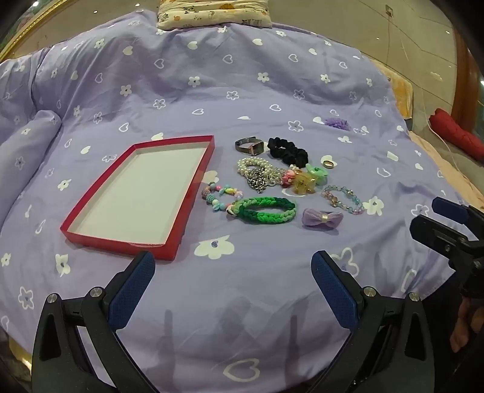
(1) Identify the one closer to the camera: the purple bow at pixel <322, 218> or the black scrunchie at pixel <287, 151>. Return JSON.
Solution: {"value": "purple bow"}
(2) Identify the one closer to the camera: the bedspread at pixel <242, 302> or the watch at pixel <249, 146>. Return JSON.
Solution: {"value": "bedspread"}
(3) Identify the one closer to the camera: the shallow red tray at pixel <193, 193> or the purple fabric flower at pixel <337, 123>. Return JSON.
Solution: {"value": "shallow red tray"}
(4) Estimate how far the purple bow at pixel <322, 218> lies from the purple fabric flower at pixel <337, 123> in the physical scene. (in cm) Return JSON.
Solution: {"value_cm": 39.5}
(5) How long is the black scrunchie at pixel <287, 151> physically? (in cm) Return JSON.
Solution: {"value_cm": 8.6}
